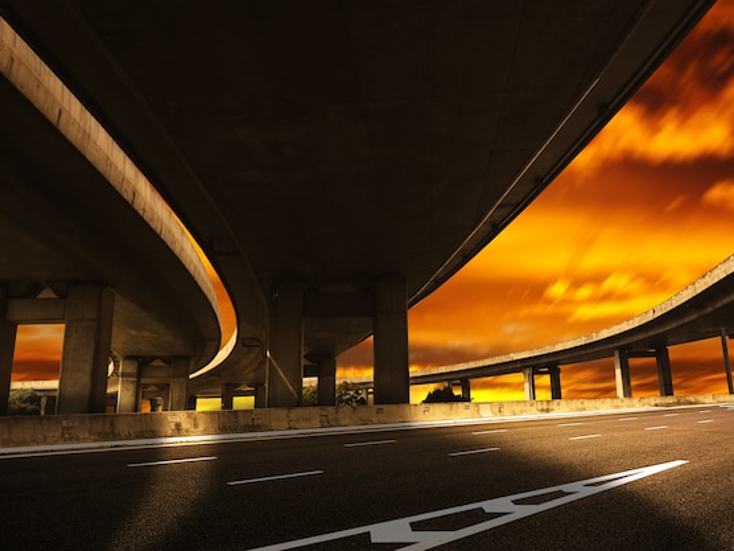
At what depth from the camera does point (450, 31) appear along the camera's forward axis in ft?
38.2

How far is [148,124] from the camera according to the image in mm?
15375

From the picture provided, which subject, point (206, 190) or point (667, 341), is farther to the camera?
point (667, 341)

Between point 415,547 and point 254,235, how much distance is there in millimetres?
21380

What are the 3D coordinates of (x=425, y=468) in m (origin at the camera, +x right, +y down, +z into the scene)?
(0.96, 3.15, 9.12)

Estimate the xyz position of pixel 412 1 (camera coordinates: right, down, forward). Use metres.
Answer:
(0.88, -5.26, 10.73)

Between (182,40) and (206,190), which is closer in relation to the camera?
(182,40)

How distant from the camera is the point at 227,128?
49.6 ft

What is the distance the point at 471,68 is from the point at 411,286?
23.7 m

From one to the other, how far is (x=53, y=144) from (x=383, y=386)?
20.2 meters

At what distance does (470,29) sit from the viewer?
457 inches

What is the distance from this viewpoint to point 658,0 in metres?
11.4

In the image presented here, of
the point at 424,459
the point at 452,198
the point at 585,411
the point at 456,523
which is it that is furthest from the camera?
the point at 585,411

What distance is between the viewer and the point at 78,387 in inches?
1072

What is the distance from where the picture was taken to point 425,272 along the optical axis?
32531mm

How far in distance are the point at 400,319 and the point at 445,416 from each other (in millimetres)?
7331

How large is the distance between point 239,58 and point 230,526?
10192 millimetres

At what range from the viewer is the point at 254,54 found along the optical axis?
481 inches

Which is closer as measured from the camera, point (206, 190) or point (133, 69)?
point (133, 69)

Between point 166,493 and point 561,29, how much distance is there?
444 inches

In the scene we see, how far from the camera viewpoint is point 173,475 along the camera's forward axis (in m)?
8.70

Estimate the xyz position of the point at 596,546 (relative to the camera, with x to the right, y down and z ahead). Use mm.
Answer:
(1813, 2142, 4410)

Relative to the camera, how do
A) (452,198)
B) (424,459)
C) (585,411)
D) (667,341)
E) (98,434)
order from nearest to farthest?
(424,459) < (98,434) < (452,198) < (585,411) < (667,341)
